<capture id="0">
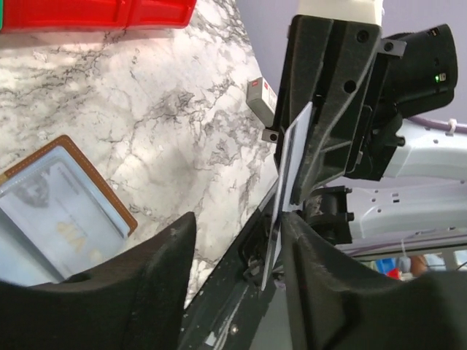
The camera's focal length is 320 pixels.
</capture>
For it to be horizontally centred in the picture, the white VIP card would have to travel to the right.
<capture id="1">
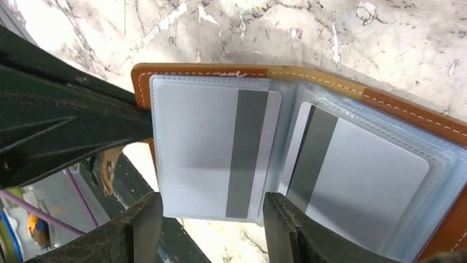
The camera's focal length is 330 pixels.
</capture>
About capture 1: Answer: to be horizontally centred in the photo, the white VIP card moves left.
